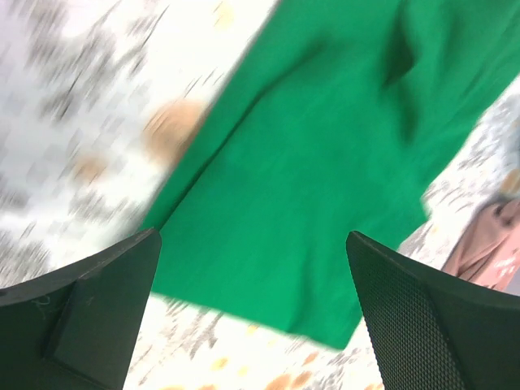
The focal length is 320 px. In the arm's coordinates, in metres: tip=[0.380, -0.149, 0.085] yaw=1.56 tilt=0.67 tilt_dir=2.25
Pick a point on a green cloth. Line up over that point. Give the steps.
Green cloth: at (354, 97)
Going straight down, the gripper lands at: (198, 187)
Error right in the picture ~ 0.122 m
Error up in the picture ~ 0.045 m
Picture right, in the arm's axes = (cos(yaw), sin(yaw)) = (cos(1.56), sin(1.56)) = (0.011, 1.000)
Picture up, in the arm's axes = (-sin(yaw), cos(yaw)) = (-1.000, 0.011)
Move = error right * picture right + error up * picture up = 0.122 * (0.011, 1.000) + 0.045 * (-1.000, 0.011) = (-0.044, 0.122) m
Goal = tip + move = (0.380, -0.149) + (-0.044, 0.122) = (0.336, -0.027) m
Distance to move = sqrt((-0.044)**2 + 0.122**2) = 0.130 m
Already lined up (within 0.02 m)? 0.130 >= 0.02, so no
